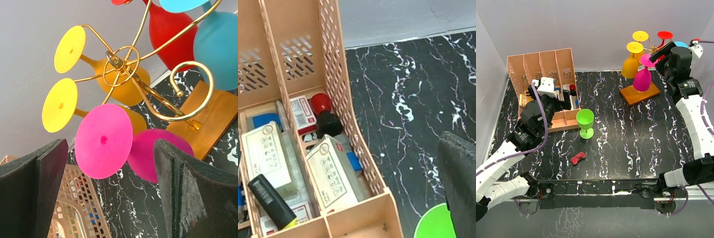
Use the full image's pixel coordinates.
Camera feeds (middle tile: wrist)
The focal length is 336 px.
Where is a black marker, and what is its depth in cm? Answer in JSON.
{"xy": [273, 199], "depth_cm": 42.5}
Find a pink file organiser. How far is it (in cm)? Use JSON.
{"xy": [287, 43], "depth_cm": 51.1}
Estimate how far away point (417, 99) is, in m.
0.603
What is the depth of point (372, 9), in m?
0.671
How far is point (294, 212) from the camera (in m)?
0.433
